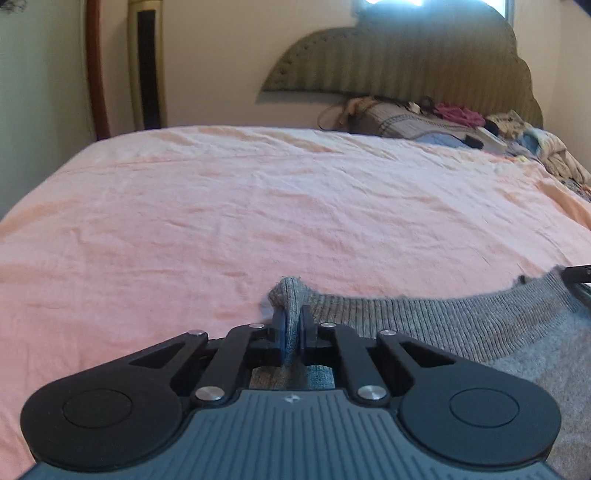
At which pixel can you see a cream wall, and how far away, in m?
(214, 56), 0.898m
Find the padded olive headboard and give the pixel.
(407, 62)
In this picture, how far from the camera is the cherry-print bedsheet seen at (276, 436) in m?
The camera can't see the cherry-print bedsheet from here.
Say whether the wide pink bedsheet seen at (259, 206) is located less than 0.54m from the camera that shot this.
yep
